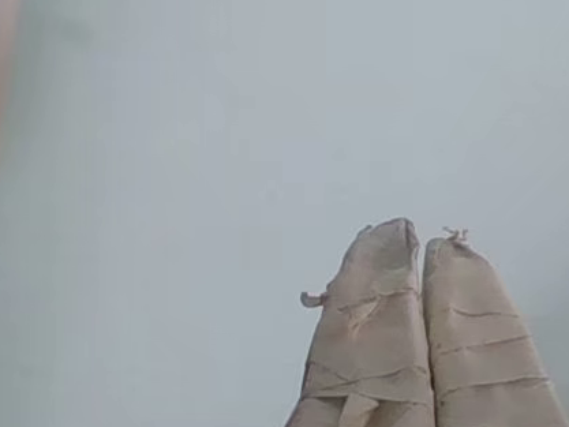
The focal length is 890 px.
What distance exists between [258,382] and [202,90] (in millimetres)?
169

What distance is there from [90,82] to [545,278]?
1.114 feet

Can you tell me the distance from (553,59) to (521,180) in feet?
0.228

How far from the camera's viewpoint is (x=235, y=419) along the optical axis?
389 mm

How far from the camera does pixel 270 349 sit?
365 millimetres

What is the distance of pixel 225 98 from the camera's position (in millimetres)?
253

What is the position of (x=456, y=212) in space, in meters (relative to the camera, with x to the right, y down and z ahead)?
(0.072, 0.000, 0.374)

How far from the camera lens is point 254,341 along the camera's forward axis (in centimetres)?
35.2

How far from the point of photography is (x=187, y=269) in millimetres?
296

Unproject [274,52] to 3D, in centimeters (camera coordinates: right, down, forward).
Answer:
(-0.2, -4.4, 25.1)

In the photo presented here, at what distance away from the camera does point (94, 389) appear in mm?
313

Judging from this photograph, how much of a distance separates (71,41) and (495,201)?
23.2cm

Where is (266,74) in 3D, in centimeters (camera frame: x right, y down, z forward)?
(-0.5, -3.9, 25.5)

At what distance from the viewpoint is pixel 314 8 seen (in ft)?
0.816

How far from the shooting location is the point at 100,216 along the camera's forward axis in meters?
0.258

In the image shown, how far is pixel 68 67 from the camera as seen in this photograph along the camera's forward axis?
0.217m
